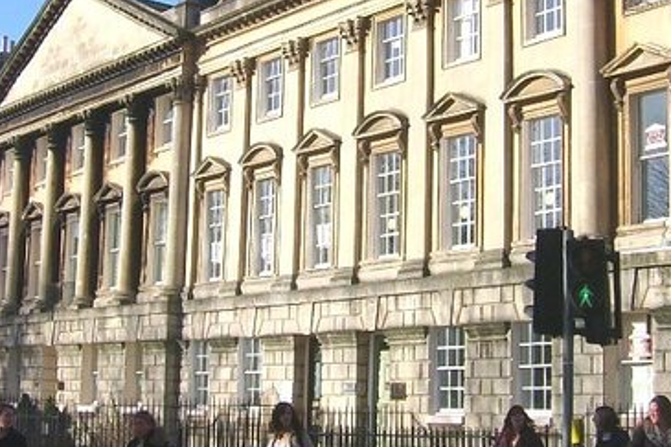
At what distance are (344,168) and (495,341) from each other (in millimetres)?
7625

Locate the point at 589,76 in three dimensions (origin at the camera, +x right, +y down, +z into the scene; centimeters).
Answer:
(520, -301, 2728)

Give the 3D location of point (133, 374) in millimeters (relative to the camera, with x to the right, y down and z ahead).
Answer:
(-6293, 4683, 42167)

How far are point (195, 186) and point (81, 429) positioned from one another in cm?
841

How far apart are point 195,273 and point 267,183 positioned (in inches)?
165

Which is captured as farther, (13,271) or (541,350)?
(13,271)

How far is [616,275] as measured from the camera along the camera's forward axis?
1641 cm

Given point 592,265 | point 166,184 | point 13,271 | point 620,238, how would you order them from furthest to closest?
point 13,271 → point 166,184 → point 620,238 → point 592,265

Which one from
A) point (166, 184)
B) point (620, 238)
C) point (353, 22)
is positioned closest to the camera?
point (620, 238)

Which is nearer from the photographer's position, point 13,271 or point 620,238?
point 620,238

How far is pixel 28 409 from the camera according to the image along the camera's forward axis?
1608 inches

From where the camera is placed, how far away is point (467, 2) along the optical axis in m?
31.8

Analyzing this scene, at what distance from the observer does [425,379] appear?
3109cm

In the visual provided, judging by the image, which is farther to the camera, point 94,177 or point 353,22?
point 94,177

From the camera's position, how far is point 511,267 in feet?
94.7

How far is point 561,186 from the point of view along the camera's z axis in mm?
28381

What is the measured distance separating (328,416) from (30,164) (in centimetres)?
2206

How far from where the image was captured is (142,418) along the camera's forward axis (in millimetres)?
11813

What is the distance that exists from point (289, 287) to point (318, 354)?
6.49 feet

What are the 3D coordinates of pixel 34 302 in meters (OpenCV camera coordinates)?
(-10.87, 2.84, 48.81)

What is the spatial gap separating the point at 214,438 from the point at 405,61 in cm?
1049

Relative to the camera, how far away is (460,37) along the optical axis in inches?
1260

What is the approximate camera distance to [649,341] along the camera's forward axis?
26.1 meters
